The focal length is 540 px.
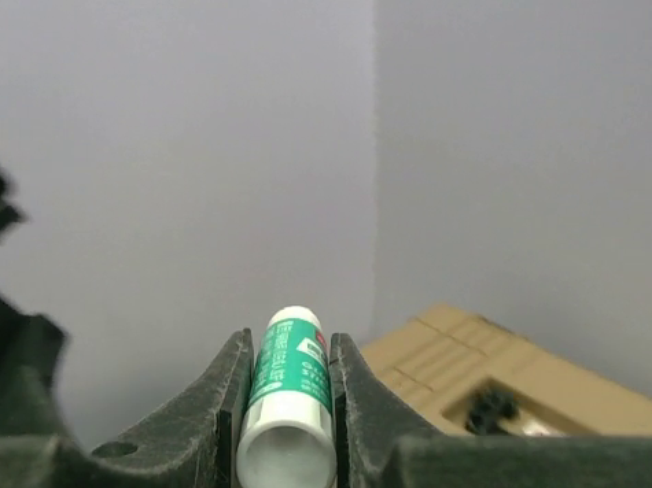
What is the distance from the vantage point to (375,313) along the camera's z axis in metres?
0.945

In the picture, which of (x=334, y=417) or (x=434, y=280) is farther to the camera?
(x=434, y=280)

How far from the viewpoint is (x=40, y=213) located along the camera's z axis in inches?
23.27

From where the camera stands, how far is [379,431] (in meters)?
0.079

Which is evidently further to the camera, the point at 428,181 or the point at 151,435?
the point at 428,181

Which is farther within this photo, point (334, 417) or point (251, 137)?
point (251, 137)

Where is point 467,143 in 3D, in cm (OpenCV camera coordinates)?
(17.5, -12.4, 67.4)

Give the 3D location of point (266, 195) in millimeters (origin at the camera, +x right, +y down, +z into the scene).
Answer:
(-81, -66, 746)

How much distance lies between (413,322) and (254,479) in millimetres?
519

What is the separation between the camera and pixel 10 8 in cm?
52.0

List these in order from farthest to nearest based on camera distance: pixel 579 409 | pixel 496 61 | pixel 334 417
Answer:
pixel 496 61 > pixel 579 409 > pixel 334 417

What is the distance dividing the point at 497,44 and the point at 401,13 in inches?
6.24

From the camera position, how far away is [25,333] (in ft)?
0.812

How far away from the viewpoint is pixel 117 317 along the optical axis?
0.680m

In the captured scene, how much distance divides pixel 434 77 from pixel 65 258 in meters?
0.500

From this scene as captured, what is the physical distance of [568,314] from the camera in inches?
24.06

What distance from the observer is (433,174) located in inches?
29.11

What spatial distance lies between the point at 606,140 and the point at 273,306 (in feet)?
1.620

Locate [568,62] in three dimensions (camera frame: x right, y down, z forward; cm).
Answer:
(24.0, -17.9, 54.2)

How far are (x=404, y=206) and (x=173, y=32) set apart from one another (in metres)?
0.391

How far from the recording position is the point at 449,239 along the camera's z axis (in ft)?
2.445

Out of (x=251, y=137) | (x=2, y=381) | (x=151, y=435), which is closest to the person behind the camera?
(x=151, y=435)
